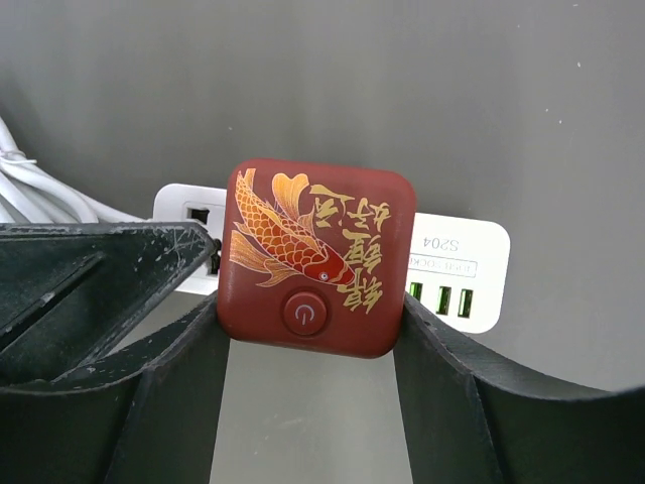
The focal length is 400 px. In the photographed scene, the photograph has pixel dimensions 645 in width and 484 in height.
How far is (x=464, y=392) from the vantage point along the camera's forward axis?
75 mm

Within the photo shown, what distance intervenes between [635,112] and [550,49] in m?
0.05

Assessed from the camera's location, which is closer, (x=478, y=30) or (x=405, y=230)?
(x=405, y=230)

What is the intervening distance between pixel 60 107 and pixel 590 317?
1.007 feet

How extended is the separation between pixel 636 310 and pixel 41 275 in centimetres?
25.3

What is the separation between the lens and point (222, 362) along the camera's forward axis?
128mm

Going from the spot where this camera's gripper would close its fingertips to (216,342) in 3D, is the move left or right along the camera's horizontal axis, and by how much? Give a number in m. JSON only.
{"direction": "left", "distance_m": 0.029}

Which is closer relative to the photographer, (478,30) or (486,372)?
(486,372)

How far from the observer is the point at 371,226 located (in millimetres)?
118

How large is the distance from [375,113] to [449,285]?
96mm

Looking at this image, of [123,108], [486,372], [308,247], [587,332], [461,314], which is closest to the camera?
[486,372]

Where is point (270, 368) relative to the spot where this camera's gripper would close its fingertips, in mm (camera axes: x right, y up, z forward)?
(-24, -46, 64)

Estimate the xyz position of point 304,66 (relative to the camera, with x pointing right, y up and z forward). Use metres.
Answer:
(-0.009, 0.095, 0.208)

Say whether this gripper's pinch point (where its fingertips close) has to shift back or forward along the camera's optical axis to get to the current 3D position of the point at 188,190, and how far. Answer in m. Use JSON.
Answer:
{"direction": "forward", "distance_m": 0.036}

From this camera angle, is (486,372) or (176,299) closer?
(486,372)

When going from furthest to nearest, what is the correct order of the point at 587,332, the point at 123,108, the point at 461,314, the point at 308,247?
1. the point at 123,108
2. the point at 587,332
3. the point at 461,314
4. the point at 308,247

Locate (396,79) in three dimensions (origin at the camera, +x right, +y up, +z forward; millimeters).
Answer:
(38, 86, 203)

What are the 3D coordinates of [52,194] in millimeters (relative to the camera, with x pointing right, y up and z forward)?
(-144, 27, 208)

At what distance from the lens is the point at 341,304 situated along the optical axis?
0.389ft

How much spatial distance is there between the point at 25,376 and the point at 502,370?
0.13 m

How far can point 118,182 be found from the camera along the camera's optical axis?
220 mm

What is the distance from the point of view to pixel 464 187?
0.658 ft

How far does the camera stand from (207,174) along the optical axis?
21.5 centimetres

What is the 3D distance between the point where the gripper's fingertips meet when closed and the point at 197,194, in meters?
0.08

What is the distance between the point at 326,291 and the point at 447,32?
0.527 ft

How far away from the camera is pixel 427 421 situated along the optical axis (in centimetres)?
9.8

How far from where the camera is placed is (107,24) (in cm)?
21.9
